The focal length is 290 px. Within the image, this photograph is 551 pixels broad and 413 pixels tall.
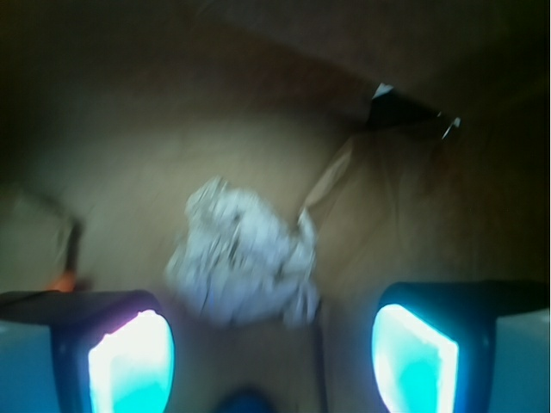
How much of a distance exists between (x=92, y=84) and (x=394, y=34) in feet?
0.34

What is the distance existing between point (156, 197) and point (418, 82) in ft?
0.34

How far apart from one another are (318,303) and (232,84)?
0.10 meters

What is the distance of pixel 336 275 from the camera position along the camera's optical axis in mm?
132

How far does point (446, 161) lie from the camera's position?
11.6 centimetres

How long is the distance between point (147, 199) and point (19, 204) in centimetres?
5.2

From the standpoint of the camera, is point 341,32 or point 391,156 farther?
point 391,156

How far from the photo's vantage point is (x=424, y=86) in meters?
0.07

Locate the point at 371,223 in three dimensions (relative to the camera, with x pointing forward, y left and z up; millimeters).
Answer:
(135, -52, -6)

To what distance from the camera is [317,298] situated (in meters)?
0.13

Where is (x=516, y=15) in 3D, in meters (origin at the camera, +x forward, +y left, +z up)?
(0.042, -0.045, 0.034)

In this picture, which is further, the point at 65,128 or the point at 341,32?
the point at 65,128

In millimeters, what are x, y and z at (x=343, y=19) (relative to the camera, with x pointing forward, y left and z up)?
(63, -19, 44)

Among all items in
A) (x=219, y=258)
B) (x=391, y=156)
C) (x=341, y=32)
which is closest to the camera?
(x=341, y=32)

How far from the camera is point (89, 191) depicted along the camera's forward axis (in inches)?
4.53

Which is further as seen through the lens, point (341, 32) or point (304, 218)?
point (304, 218)

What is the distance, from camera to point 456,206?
0.392 ft

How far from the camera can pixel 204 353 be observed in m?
0.12

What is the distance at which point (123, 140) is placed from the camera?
0.12 metres

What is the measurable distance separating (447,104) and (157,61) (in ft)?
0.33

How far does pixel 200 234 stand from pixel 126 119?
59 mm

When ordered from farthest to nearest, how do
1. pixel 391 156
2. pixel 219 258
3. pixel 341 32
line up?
pixel 391 156 > pixel 219 258 > pixel 341 32

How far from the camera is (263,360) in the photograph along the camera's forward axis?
0.12 meters
